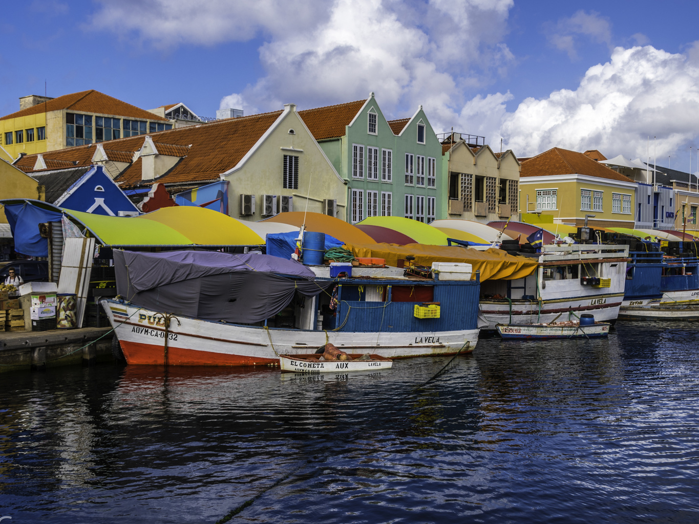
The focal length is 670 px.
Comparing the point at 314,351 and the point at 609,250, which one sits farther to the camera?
the point at 609,250

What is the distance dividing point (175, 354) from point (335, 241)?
11.1m

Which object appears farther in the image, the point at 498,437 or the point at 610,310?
the point at 610,310

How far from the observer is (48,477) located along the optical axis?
1488 cm

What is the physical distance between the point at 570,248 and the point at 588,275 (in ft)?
8.03

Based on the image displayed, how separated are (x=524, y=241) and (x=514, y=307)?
16163 millimetres

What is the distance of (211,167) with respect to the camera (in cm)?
4337

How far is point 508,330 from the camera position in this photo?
113 feet

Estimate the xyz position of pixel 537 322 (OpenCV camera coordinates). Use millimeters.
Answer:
(10405, 3321, 36788)

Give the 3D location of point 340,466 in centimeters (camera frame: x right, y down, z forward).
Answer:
(-21, 483, 1586)

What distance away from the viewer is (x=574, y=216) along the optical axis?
6948 cm

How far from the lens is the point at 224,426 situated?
18.5 meters

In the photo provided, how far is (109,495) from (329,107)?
142 feet

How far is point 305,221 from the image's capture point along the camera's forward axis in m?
37.7

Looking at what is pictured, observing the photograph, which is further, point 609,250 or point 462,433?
point 609,250

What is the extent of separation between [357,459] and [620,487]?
6048 millimetres

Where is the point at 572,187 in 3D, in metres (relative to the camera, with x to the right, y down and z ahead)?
(23.35, -7.84, 69.63)

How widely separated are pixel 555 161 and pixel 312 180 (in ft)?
119

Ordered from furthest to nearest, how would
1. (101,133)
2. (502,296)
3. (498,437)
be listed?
1. (101,133)
2. (502,296)
3. (498,437)

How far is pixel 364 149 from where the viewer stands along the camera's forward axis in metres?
50.9

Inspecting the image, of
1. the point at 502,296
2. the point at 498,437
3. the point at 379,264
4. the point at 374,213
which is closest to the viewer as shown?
the point at 498,437

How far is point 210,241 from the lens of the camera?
3155 centimetres

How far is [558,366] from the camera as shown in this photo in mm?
28230
